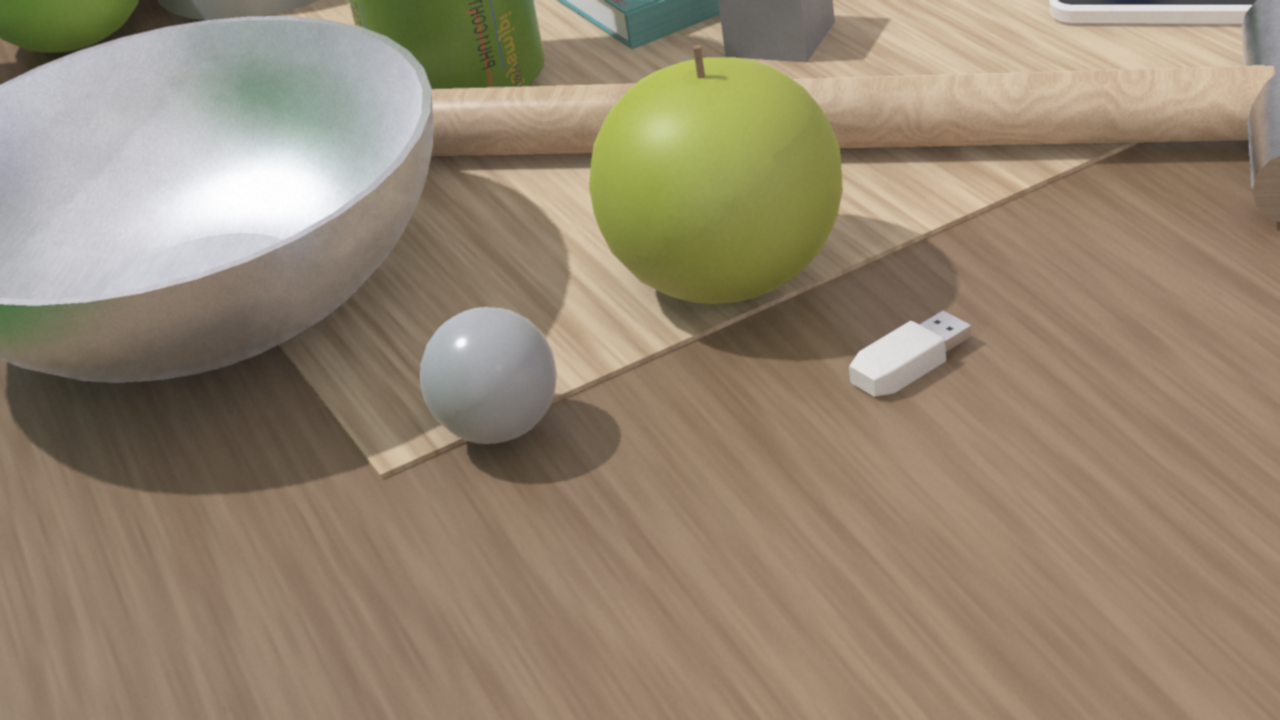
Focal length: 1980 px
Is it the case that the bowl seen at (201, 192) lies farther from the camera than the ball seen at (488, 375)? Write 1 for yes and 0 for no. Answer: 1
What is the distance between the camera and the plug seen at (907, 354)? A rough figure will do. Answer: 59 cm
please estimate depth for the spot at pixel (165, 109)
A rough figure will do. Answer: 73 cm
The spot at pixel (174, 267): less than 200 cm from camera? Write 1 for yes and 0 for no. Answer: 1
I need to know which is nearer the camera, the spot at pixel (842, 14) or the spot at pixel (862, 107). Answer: the spot at pixel (862, 107)
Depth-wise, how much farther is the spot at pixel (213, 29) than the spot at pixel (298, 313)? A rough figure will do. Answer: 11 cm
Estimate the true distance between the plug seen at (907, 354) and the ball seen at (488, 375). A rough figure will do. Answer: 12 cm
